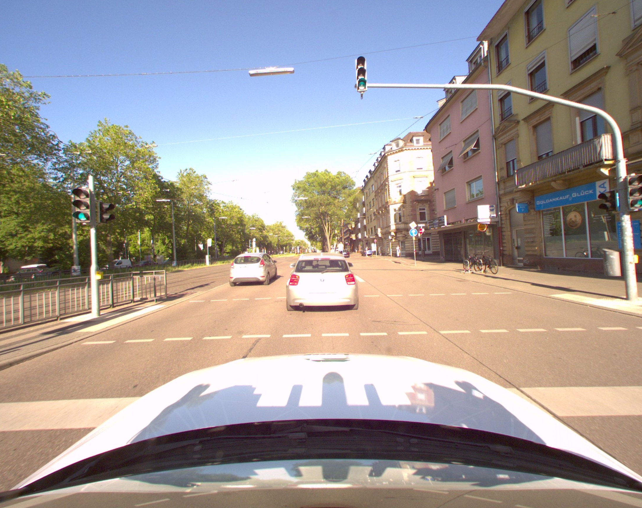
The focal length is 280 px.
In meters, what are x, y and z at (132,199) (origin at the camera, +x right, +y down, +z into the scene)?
(-22.57, -6.37, 33.83)

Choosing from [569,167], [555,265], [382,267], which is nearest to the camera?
[569,167]

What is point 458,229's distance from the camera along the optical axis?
23.0 meters

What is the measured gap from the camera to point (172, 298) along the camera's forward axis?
31.1ft

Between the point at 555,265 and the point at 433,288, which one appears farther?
the point at 555,265

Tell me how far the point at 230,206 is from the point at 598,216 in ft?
247

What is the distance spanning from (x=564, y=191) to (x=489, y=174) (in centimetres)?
595

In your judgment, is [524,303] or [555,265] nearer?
[524,303]

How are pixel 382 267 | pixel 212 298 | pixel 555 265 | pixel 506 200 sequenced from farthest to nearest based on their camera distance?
pixel 382 267
pixel 506 200
pixel 555 265
pixel 212 298

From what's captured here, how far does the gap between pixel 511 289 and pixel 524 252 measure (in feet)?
27.4

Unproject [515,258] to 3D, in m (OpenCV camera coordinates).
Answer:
(11.54, 0.23, 16.90)

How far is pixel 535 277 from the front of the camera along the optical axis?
11668 millimetres

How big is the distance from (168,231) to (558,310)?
5108 cm

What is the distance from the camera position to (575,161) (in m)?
11.5

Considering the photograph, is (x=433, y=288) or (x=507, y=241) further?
(x=507, y=241)

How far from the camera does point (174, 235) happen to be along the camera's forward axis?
49023 mm

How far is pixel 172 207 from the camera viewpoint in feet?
147

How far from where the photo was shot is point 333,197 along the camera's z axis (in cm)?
6485

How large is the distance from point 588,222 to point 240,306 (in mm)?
14585

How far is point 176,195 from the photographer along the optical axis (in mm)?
45531

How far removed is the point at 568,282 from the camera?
10.1 meters

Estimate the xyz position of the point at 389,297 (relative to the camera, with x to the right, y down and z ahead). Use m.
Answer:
(2.07, 1.29, 8.69)

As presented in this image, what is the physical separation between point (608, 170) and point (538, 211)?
14.0 feet
